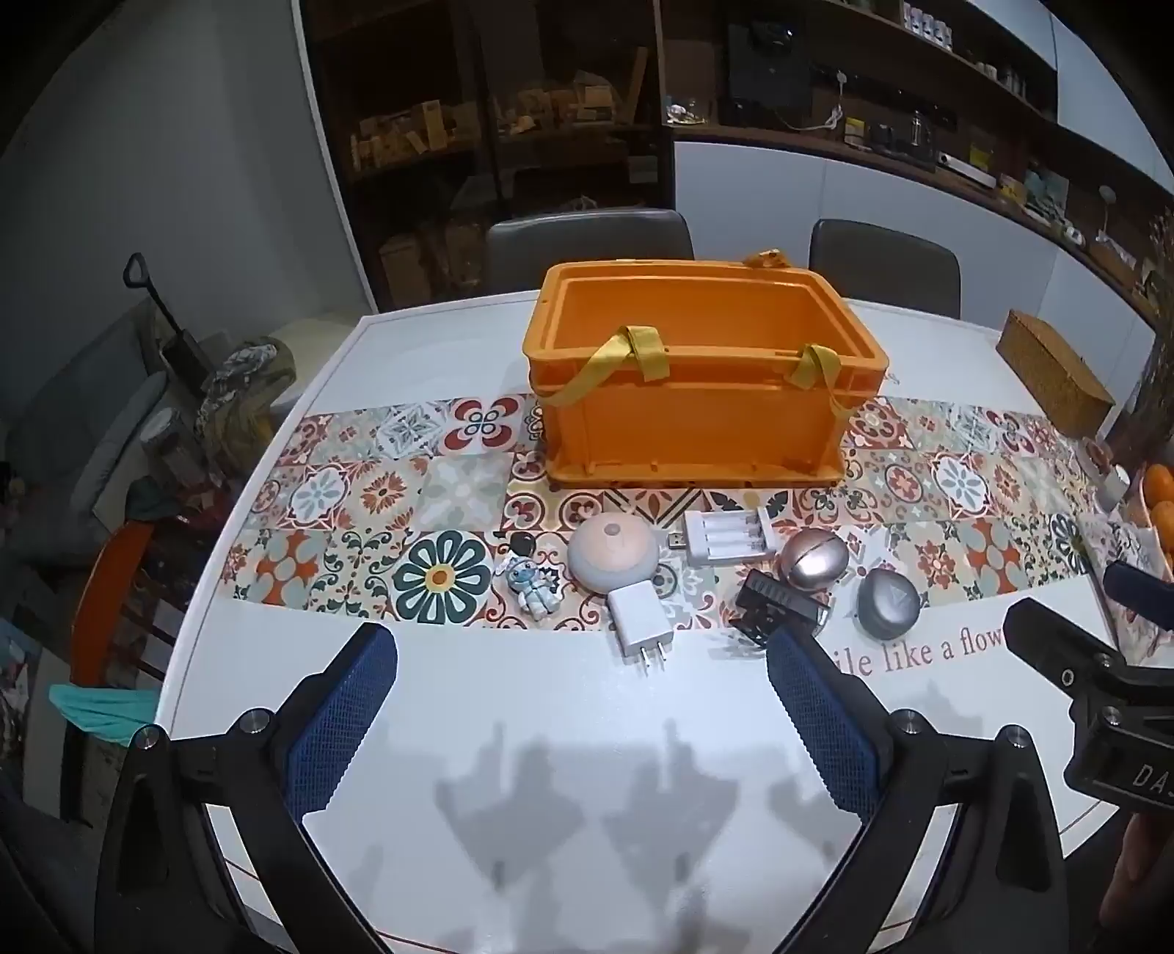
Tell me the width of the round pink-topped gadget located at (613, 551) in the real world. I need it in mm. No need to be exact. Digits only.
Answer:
72
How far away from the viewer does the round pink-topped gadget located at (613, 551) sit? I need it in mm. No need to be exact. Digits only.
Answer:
338
